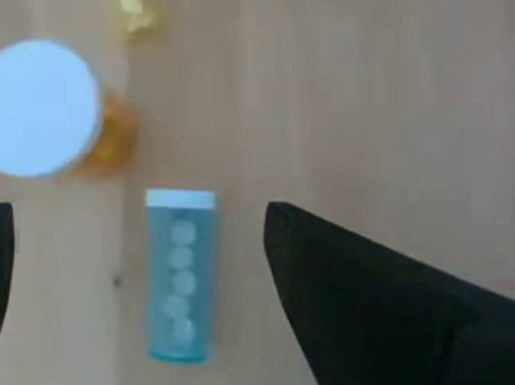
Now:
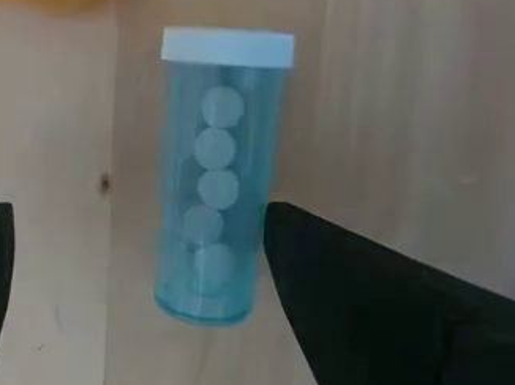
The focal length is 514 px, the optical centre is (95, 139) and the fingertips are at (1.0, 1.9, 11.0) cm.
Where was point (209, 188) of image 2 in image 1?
[179, 283]
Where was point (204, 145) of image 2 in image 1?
[175, 256]
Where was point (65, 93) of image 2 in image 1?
[92, 226]
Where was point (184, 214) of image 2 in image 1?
[166, 299]
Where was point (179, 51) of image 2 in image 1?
[155, 201]
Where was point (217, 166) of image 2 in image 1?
[183, 268]
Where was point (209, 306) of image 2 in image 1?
[182, 352]
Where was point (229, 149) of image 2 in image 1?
[190, 258]
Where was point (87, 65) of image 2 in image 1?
[106, 210]
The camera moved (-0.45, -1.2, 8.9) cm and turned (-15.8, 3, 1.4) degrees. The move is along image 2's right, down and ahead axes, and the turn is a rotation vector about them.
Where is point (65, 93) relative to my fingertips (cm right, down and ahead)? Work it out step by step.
In image 1: (92, 226)
Lens distortion: small
With the camera's turn undone = (92, 226) rotated by (15.8, -3, -1.4) degrees = (65, 84)
Disparity in y = 84 - 93 = -9 px, too small to triangulate
Depth by eye ≈ 12.9 cm
Right of the camera = (x - centre x) * depth / focal length = (65 - 95) * 12.9 / 514 = -0.8 cm
Down from the camera = (y - centre y) * depth / focal length = (93 - 139) * 12.9 / 514 = -1.2 cm
Offset = (right, down, depth) - fingertips = (-0.8, -1.2, 12.9) - (1.0, 1.9, 11.0) = (-1.8, -3.1, 1.9) cm
Between the fingers? no
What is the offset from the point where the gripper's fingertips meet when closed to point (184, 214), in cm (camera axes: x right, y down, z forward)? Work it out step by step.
In image 1: (166, 299)
Lens distortion: small
With the camera's turn undone = (166, 299) rotated by (15.8, -3, -1.4) degrees = (138, 151)
Disparity in y = 151 - 214 = -63 px
Pixels from centre = 151 - 139 = 12 px
Depth = (focal length * move down - pixels from centre * move ahead) / disparity = (514 * (-1.2) - 12 * 8.9) / (-63) = (-616.8 - 106.8) / (-63) = -723.6 / (-63) = 11.5 cm
Right of the camera = (x - centre x) * depth / focal length = (184 - 95) * 11.5 / 514 = 2.0 cm
Down from the camera = (y - centre y) * depth / focal length = (214 - 139) * 11.5 / 514 = 1.7 cm
Offset = (right, down, depth) - fingertips = (2.0, 1.7, 11.5) - (1.0, 1.9, 11.0) = (1.0, -0.2, 0.5) cm
Between the fingers? maybe
